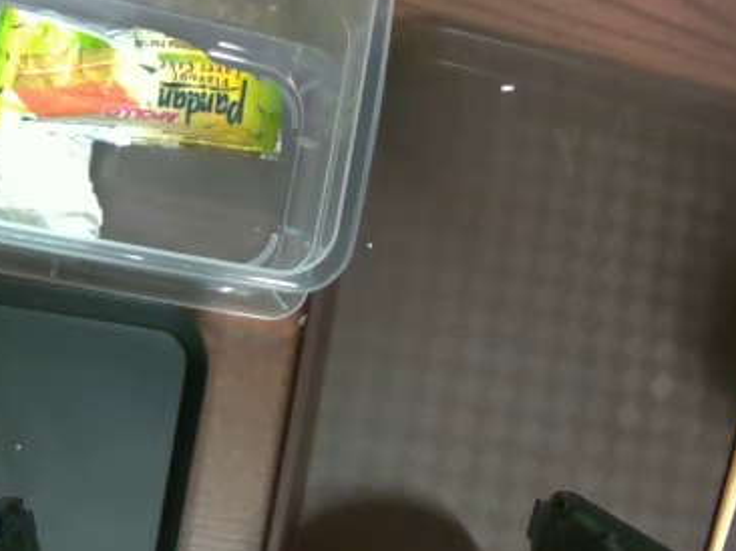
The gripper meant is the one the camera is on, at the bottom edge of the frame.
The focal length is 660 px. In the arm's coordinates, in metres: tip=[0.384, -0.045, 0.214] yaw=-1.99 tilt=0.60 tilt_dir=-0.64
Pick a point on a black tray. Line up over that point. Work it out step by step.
Black tray: pixel (537, 326)
Where the gripper would land: (210, 427)
Error right in the picture ≈ 0.168 m
Error up in the picture ≈ 0.051 m
Picture right, in the arm's axes = (cos(yaw), sin(yaw)) = (cos(-1.99), sin(-1.99)) = (-0.407, -0.913)
Picture up, in the arm's axes = (-sin(yaw), cos(yaw)) = (0.913, -0.407)
Move = error right × picture right + error up × picture up = 0.168 × (-0.407, -0.913) + 0.051 × (0.913, -0.407) = (-0.022, -0.174) m
New position = tip + move = (0.384, -0.045) + (-0.022, -0.174) = (0.362, -0.219) m
Length of the move = √((-0.022)² + (-0.174)²) = 0.175 m
Lined up to begin with (within 0.02 m)? 0.175 ≥ 0.02, so no
